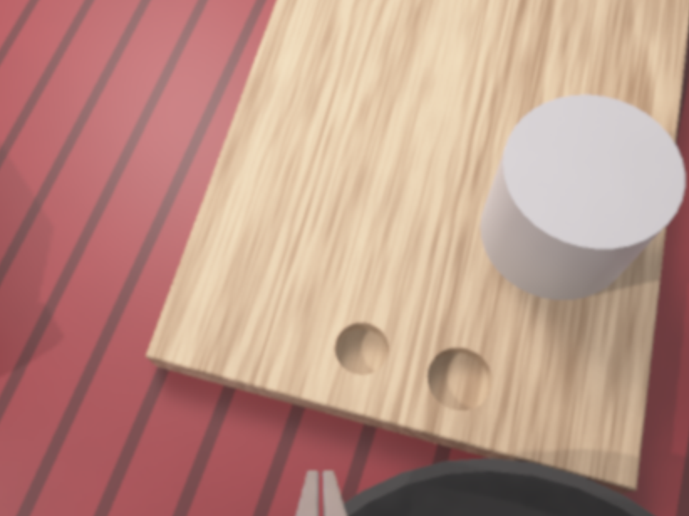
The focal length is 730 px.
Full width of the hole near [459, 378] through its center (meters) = 0.019
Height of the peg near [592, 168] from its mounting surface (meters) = 0.040
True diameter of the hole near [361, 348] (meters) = 0.016
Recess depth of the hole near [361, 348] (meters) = 0.008
